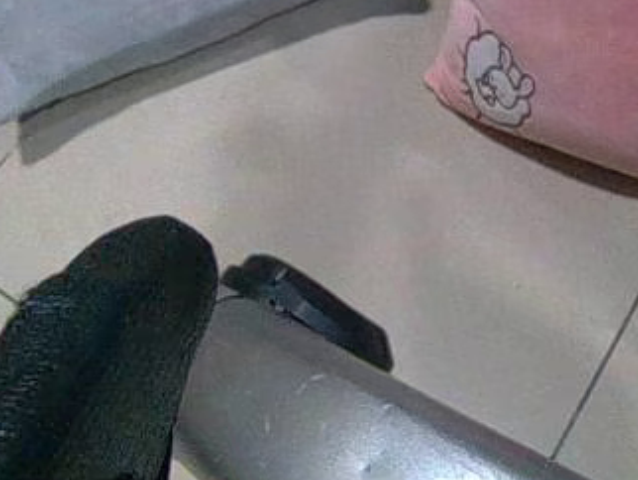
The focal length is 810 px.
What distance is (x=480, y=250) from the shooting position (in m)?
0.685

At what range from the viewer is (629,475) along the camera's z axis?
0.596 m

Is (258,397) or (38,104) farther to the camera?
(38,104)

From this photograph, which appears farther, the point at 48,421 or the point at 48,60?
the point at 48,60

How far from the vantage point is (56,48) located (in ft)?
2.481

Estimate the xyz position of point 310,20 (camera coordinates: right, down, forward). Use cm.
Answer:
(-0.7, -22.5, 82.5)

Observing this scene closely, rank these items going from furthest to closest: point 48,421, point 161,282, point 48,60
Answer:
point 48,60
point 161,282
point 48,421

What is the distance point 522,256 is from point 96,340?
2.072 ft

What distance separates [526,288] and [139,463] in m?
0.615

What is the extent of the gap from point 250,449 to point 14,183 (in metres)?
0.671

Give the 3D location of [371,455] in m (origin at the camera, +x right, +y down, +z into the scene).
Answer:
(0.013, 0.051, 0.197)

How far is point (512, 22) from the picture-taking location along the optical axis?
2.045 ft

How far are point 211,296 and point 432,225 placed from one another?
609mm

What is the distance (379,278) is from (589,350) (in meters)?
0.183

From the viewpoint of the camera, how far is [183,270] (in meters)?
0.095

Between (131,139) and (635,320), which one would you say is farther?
(131,139)

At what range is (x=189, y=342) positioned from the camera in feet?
0.320

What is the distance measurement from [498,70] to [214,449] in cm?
51.9

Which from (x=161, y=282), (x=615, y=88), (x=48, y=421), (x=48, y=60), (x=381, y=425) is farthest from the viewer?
(x=48, y=60)

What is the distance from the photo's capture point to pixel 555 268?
66.4 centimetres

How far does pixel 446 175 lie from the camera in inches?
28.35

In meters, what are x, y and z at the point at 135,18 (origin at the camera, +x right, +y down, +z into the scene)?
(-0.166, -0.204, 0.753)

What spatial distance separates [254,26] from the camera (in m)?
0.832
